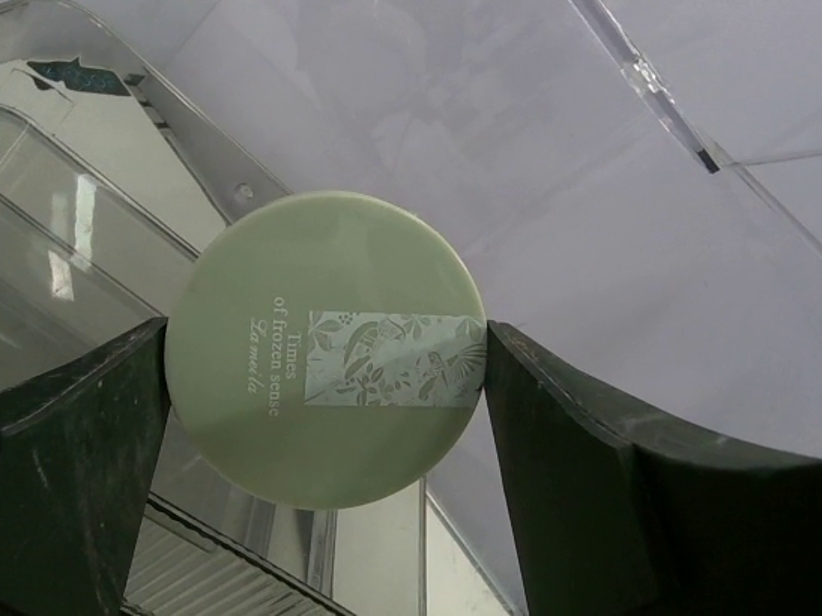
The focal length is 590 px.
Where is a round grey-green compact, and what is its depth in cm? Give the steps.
Position in the image: (326, 349)
Edge pixels: (259, 496), (396, 207)
Apparent size = sqrt((396 - 259)^2 + (496 - 207)^2) = 320 px
Actual size ≈ 7.1 cm
Depth = focal length * actual size / apparent size = 590 * 7.1 / 320 = 13.1 cm
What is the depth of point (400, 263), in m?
0.130
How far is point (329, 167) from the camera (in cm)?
58.8
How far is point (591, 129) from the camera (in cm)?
49.1
